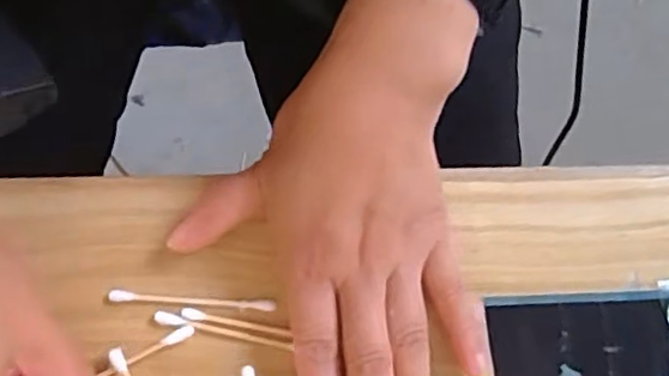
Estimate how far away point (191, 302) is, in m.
0.304
